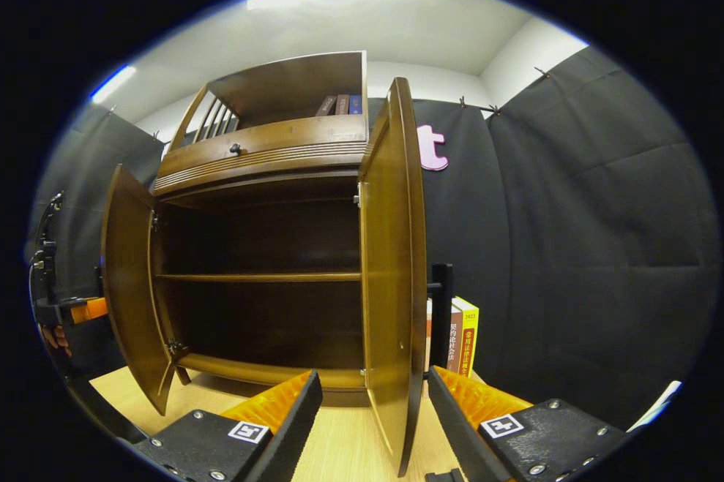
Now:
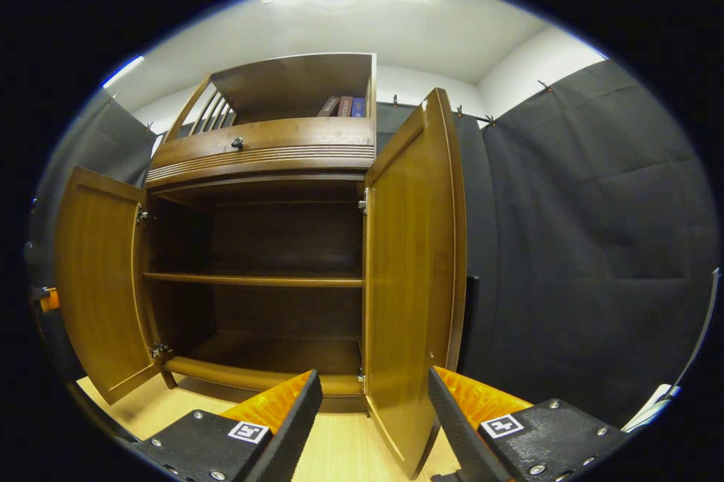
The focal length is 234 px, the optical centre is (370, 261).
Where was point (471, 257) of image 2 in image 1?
[482, 248]
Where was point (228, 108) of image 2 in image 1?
[229, 114]
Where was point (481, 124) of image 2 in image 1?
[485, 114]
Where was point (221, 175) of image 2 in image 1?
[224, 179]
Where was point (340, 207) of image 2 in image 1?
[344, 203]
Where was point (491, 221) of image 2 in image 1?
[502, 211]
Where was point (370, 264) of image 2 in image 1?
[364, 257]
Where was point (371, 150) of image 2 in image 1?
[363, 145]
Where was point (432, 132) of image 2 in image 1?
[394, 123]
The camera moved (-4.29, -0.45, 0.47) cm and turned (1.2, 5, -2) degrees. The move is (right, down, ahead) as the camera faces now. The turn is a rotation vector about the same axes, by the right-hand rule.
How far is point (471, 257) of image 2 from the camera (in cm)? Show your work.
Match in image 1: (482, 248)
Lens distortion: too large to triangulate
Depth by eye ≈ 101.7 cm
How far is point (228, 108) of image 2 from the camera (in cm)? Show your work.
Match in image 1: (229, 114)
Lens distortion: too large to triangulate
Depth by eye ≈ 64.7 cm
